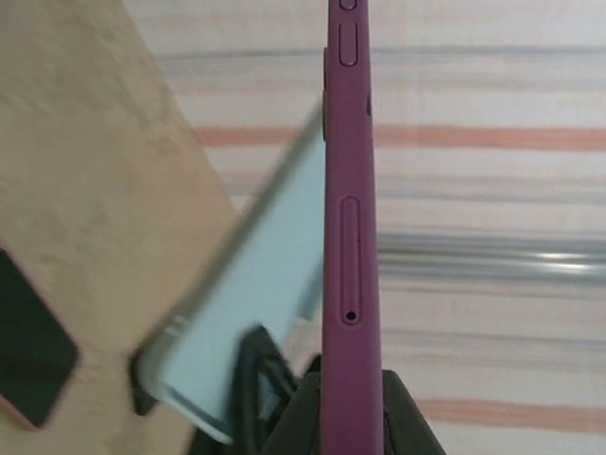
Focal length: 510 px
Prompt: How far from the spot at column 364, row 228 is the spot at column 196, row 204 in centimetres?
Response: The actual distance between the spot at column 196, row 204 and the spot at column 364, row 228 is close to 63.8 centimetres.

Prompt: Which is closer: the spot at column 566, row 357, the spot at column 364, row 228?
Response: Out of the spot at column 566, row 357 and the spot at column 364, row 228, closest to the camera is the spot at column 364, row 228.

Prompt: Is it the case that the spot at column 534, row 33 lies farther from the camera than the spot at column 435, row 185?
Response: Nope

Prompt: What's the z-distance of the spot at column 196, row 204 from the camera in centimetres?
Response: The depth of the spot at column 196, row 204 is 69.9 centimetres.

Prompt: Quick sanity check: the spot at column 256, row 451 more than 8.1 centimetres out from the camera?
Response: Yep

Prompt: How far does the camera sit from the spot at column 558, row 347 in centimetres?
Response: The depth of the spot at column 558, row 347 is 78.0 centimetres.

